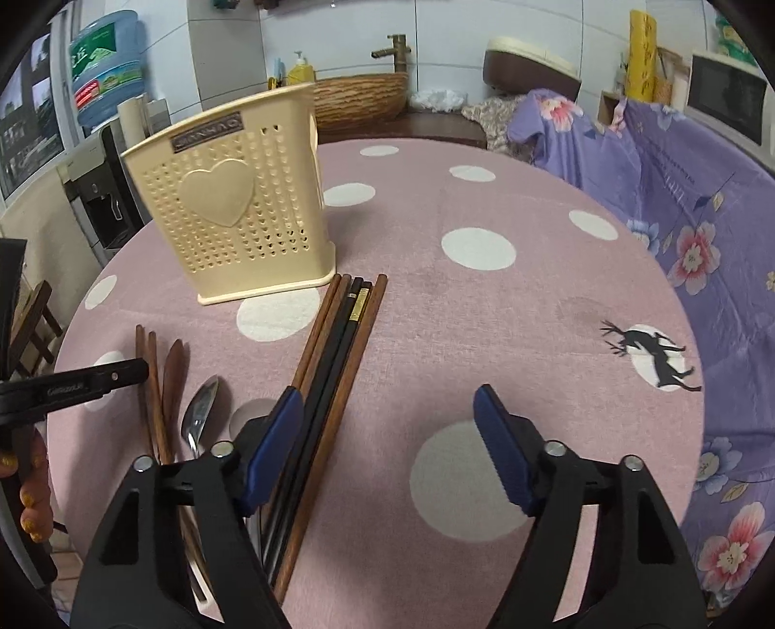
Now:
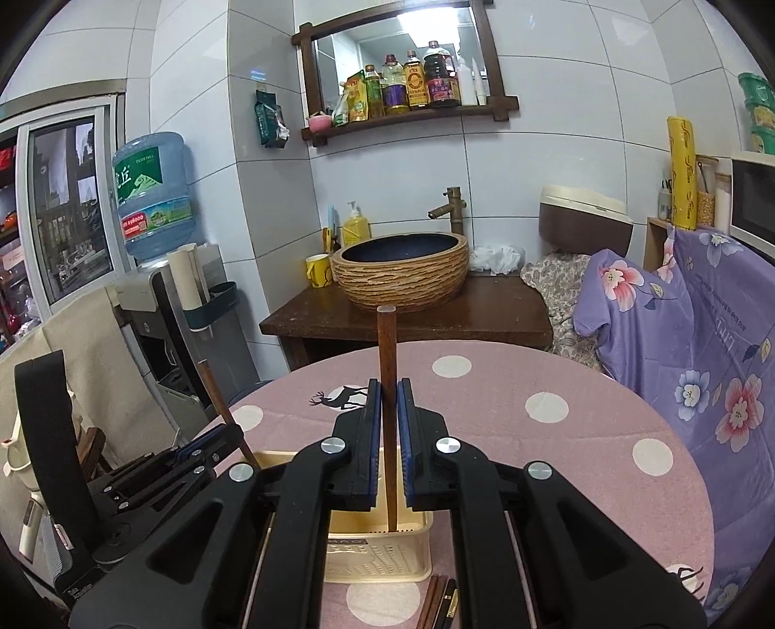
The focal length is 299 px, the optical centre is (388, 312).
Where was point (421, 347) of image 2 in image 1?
[351, 143]
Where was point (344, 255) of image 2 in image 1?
hidden
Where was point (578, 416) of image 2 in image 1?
[506, 181]
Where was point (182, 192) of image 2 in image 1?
[134, 57]
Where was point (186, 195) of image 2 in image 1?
[137, 60]
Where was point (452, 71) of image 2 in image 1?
out of view
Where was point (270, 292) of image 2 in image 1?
hidden
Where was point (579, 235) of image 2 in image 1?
[522, 78]
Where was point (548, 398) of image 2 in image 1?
[475, 169]
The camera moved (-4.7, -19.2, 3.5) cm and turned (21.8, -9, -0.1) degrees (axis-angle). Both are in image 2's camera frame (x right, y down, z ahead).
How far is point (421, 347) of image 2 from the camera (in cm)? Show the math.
In image 1: (351, 143)
Lens distortion: too large to triangulate
Depth ≈ 60.3 cm
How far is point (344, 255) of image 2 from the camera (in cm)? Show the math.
In image 1: hidden, so can't triangulate
Depth ≈ 85.9 cm
